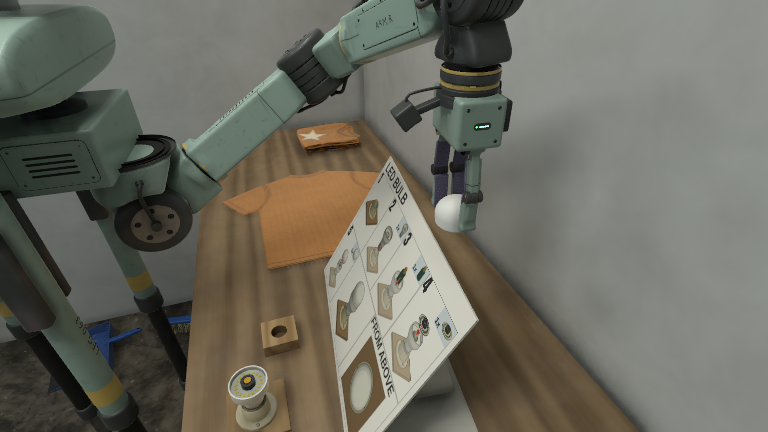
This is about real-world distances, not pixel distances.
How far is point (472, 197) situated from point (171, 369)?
5.321ft

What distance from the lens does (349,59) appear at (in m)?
0.57

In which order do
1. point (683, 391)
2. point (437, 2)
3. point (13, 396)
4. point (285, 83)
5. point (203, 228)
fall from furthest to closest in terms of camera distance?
point (13, 396) > point (203, 228) > point (285, 83) > point (683, 391) > point (437, 2)

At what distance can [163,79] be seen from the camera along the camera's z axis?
139.0cm

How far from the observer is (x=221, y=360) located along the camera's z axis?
2.245 ft

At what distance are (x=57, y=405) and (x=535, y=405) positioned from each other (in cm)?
173.1

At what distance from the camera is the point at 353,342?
25.17 inches

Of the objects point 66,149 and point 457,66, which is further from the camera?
point 66,149

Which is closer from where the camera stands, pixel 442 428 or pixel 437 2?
pixel 437 2

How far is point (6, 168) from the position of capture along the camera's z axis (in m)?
0.48

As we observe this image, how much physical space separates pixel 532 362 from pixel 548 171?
330mm

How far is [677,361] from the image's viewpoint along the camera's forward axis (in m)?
0.51

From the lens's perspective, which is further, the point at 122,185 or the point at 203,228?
the point at 203,228

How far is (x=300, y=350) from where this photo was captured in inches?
27.59

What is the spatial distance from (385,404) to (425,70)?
85.0cm

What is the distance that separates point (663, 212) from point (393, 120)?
994mm

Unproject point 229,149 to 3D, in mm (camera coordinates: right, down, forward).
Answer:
(-250, -108, 636)

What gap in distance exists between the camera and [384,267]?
0.63 meters

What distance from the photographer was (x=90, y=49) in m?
0.55

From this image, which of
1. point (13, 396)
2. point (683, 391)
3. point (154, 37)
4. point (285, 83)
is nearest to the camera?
point (683, 391)

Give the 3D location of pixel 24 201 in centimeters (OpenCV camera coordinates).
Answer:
(-132.4, -5.3, 144.6)

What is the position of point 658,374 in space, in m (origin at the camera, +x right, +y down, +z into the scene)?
(0.379, 0.219, 0.542)

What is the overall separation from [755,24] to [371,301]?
1.817 ft
